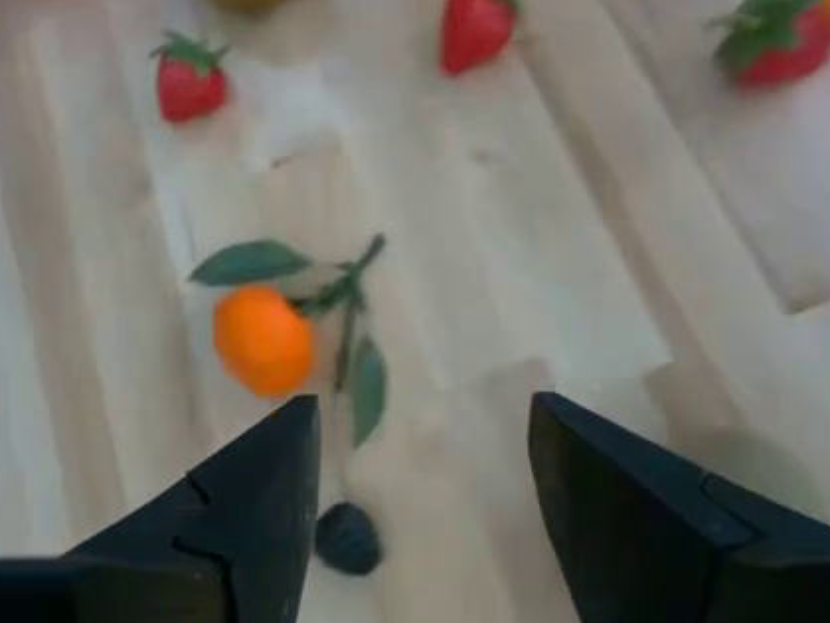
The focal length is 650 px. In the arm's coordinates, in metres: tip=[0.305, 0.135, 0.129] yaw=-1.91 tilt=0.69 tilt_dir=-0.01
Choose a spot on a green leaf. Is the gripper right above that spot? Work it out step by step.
Green leaf: pixel (251, 262)
Going straight down, the gripper lands at: (503, 471)
Error right in the picture: about -0.091 m
Error up in the picture: about 0.079 m
Picture right, in the arm's axes = (cos(yaw), sin(yaw)) = (cos(-1.91), sin(-1.91)) = (-0.333, -0.943)
Picture up, in the arm's axes = (-sin(yaw), cos(yaw)) = (0.943, -0.333)
Move = error right * picture right + error up * picture up = -0.091 * (-0.333, -0.943) + 0.079 * (0.943, -0.333) = (0.105, 0.060) m
Target = tip + move = (0.305, 0.135) + (0.105, 0.060) = (0.410, 0.195) m
Distance to move = sqrt(0.105^2 + 0.060^2) = 0.121 m
Lined up (within 0.02 m)? 0.121 >= 0.02, so no
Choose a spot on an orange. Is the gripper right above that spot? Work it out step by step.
Orange: pixel (265, 335)
Going straight down, the gripper lands at: (503, 471)
Error right in the picture: about -0.078 m
Error up in the picture: about 0.046 m
Picture right, in the arm's axes = (cos(yaw), sin(yaw)) = (cos(-1.91), sin(-1.91)) = (-0.333, -0.943)
Picture up, in the arm's axes = (-sin(yaw), cos(yaw)) = (0.943, -0.333)
Move = error right * picture right + error up * picture up = -0.078 * (-0.333, -0.943) + 0.046 * (0.943, -0.333) = (0.069, 0.058) m
Target = tip + move = (0.305, 0.135) + (0.069, 0.058) = (0.374, 0.193) m
Distance to move = sqrt(0.069^2 + 0.058^2) = 0.090 m
Lined up (within 0.02 m)? 0.090 >= 0.02, so no
